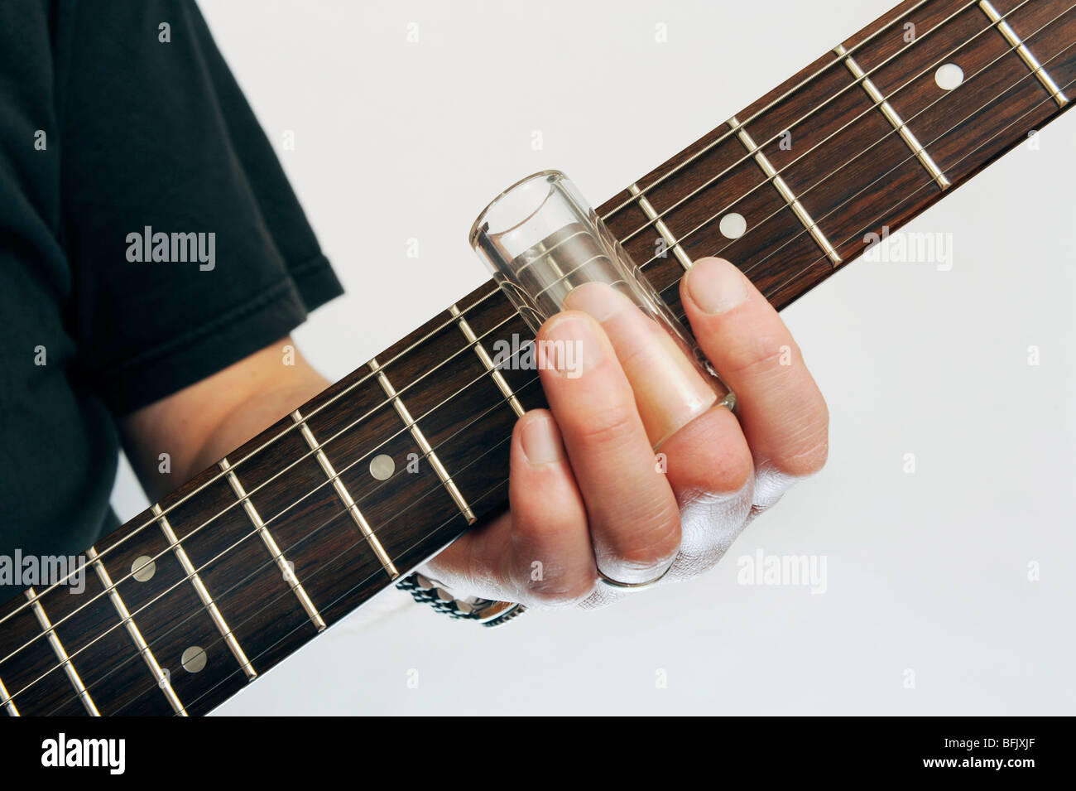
| the patterned bracelet at pixel x=459, y=605 distance to camera | 12 inches |
| the silver ring at pixel x=633, y=585 distance to camera | 10 inches |
